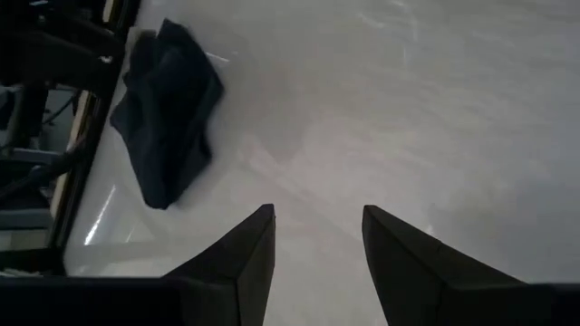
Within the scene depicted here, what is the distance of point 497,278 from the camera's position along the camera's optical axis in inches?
2.26

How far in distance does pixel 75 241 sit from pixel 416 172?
61.4 cm

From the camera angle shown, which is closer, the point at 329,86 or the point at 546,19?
the point at 546,19

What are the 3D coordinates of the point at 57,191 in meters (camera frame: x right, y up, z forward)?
(-0.439, -0.051, 0.544)

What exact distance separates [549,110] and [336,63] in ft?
0.47

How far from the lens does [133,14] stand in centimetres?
49.7

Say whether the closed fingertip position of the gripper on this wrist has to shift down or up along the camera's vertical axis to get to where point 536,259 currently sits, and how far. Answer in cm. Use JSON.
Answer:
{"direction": "down", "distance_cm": 3.1}

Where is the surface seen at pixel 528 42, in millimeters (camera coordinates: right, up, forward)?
(133, 69, 163)

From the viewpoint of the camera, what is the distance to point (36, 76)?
0.837ft

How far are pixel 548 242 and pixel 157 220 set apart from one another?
1.281 feet

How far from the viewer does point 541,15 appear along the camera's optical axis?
161mm

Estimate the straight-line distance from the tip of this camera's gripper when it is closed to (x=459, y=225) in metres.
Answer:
0.11

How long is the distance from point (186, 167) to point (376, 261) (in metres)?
0.30

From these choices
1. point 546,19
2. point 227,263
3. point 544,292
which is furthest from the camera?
point 546,19

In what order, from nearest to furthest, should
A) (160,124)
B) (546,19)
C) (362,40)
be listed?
1. (546,19)
2. (362,40)
3. (160,124)

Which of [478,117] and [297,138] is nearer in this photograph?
[478,117]

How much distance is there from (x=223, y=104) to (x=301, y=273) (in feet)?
0.65

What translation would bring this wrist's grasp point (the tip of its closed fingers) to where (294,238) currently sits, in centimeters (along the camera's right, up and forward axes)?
(-0.8, -4.4, 14.0)

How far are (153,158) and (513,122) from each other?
0.34 meters

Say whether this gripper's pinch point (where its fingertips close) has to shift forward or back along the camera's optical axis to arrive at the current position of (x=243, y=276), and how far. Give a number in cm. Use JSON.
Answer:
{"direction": "back", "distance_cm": 5.0}

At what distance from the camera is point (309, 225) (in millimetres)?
241

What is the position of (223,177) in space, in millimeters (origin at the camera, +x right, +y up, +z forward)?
(-73, -14, 314)

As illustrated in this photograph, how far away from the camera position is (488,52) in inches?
6.89

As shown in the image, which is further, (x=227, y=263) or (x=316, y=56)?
(x=316, y=56)

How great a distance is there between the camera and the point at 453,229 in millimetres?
177

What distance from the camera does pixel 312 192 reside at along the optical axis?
0.24 meters

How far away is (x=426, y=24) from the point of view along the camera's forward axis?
0.20 metres
